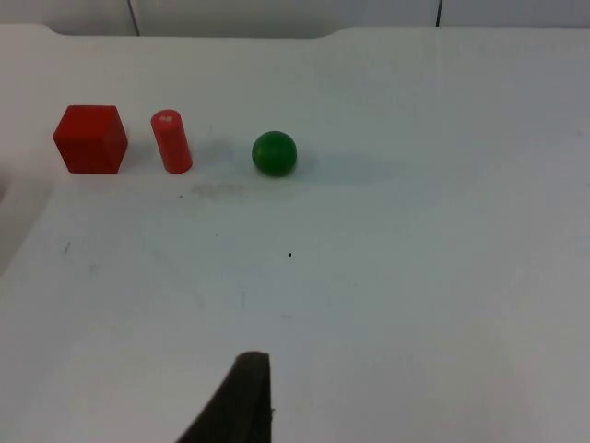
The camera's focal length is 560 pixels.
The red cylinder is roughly 27 mm across.
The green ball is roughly 43 mm across.
